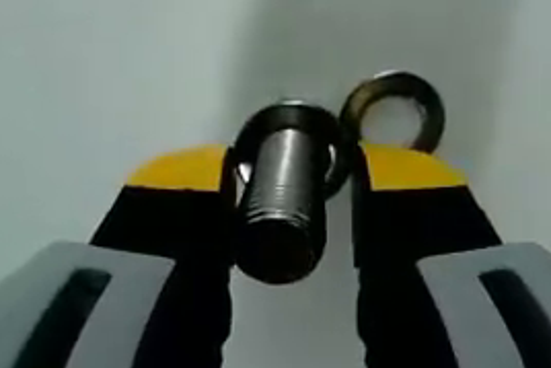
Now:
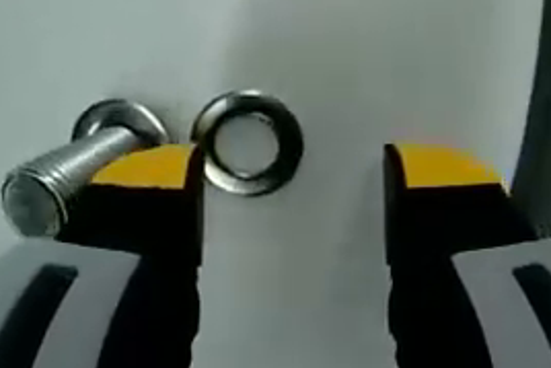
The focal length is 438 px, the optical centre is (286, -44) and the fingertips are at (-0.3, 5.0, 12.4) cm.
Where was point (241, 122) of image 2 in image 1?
[388, 101]
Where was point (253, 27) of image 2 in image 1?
[390, 10]
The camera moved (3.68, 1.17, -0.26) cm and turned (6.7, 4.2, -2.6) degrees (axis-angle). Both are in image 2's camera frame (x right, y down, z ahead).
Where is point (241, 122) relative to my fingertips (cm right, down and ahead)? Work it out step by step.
Same point in image 1: (388, 101)
Lens distortion: small
Corrected for the turn = (388, 101) rotated by (-6.7, -4.2, 2.6) degrees = (351, 162)
Shift in x = 351 - 241 = 110 px
Pixels from centre = 351 - 286 = 65 px
Depth = (focal length · move right - pixels from centre · move ahead) / shift = (438 · 3.68 - 65 · (-0.26)) / 110 = (1611.84 - (-16.9)) / 110 = 1628.74 / 110 = 14.8 cm
Right of the camera ≈ -1.6 cm
Down from the camera ≈ 5.9 cm
From the fingertips = (right, down, depth) - fingertips = (-1.6, 5.9, 14.8) - (-0.3, 5.0, 12.4) = (-1.3, 0.9, 2.4) cm
Between the fingers? no
